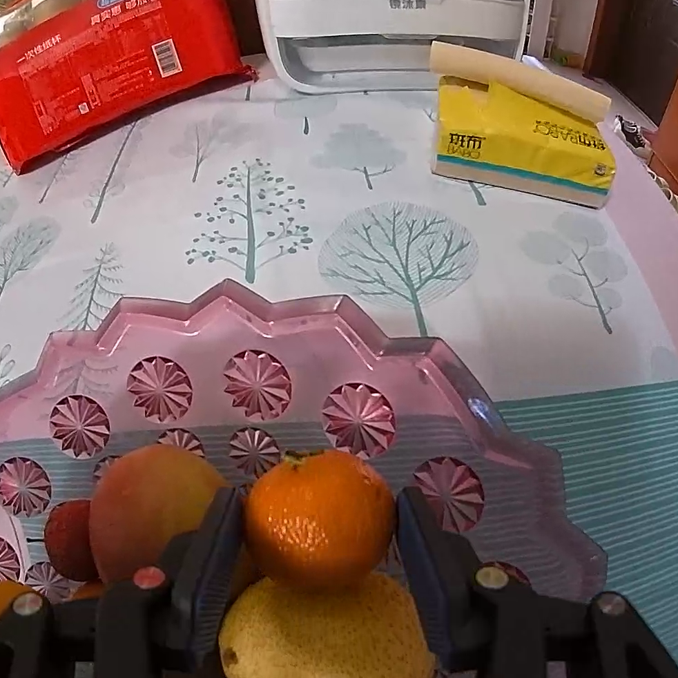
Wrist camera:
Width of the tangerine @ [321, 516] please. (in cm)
Around 4.1 cm across.
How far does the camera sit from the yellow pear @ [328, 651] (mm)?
Somewhere near 102 mm.
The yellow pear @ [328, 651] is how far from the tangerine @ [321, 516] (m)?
0.041 m or so.
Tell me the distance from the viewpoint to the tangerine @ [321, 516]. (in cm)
I'd estimate 10.3 cm.
